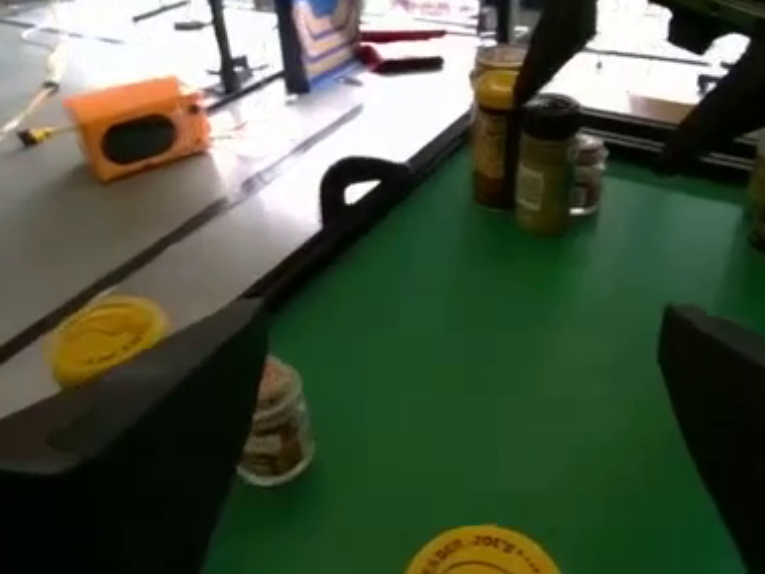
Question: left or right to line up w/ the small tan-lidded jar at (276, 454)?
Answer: Left, judging by the image.

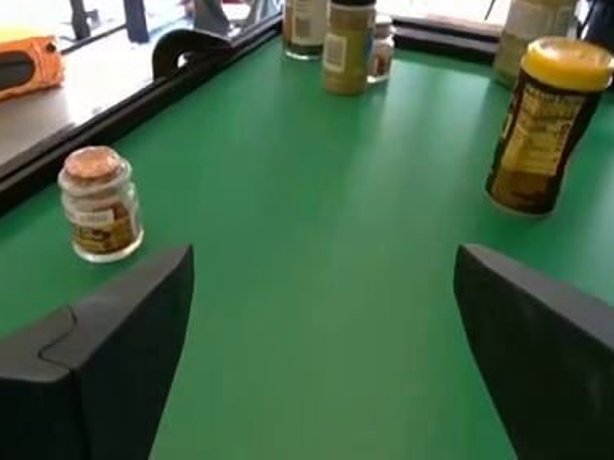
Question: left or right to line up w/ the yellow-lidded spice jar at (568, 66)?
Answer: Right, judging by the image.

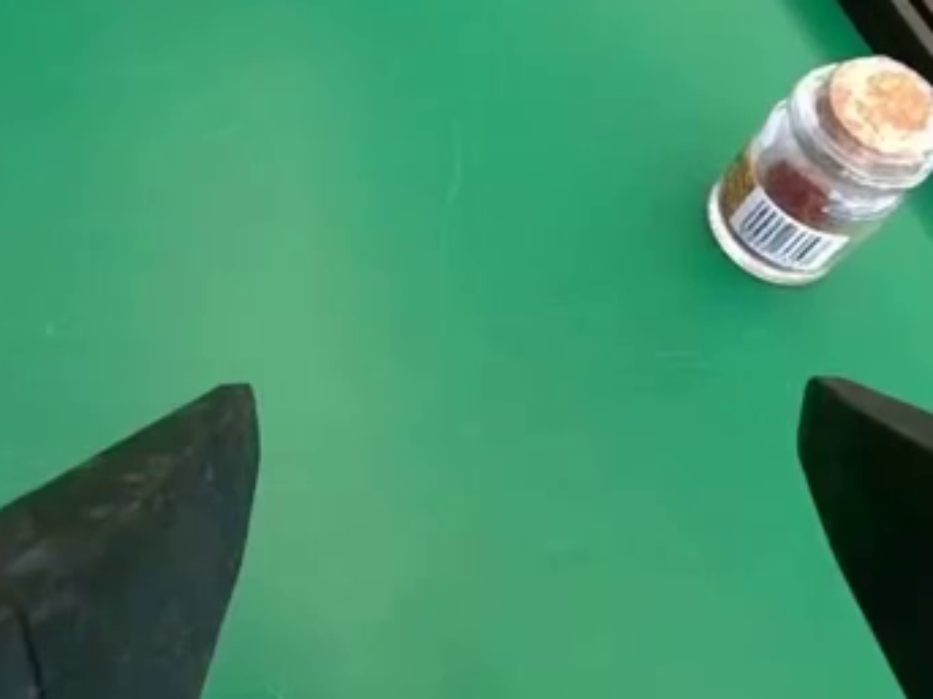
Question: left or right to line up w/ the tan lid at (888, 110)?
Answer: Right, judging by the image.

